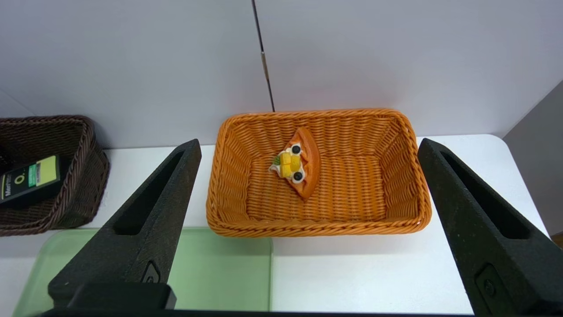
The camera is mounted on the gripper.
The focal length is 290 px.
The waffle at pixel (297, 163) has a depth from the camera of 16.6 inches.
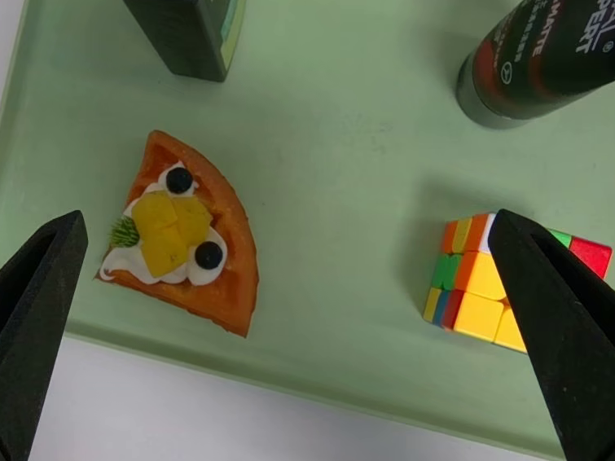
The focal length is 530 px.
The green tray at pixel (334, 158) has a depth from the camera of 11.7 inches.
